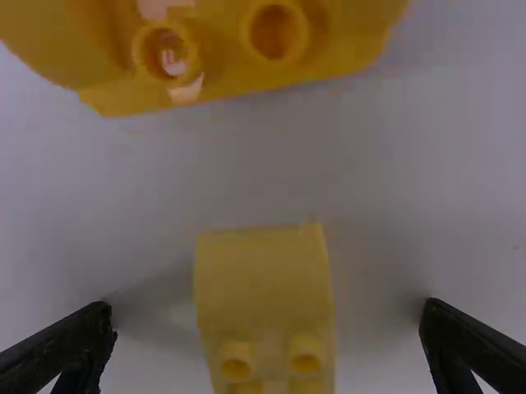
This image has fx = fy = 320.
Q: With view-space z negative in front of the camera, would the yellow car at pixel column 222, row 48 or the small yellow brick at pixel column 265, row 288 have a z of greater magnitude? Answer the small yellow brick at pixel column 265, row 288 or the yellow car at pixel column 222, row 48.
A: the small yellow brick
Q: At a constant speed, which of the small yellow brick at pixel column 265, row 288 or the yellow car at pixel column 222, row 48 would the camera reach later if heading straight for it?
A: the small yellow brick
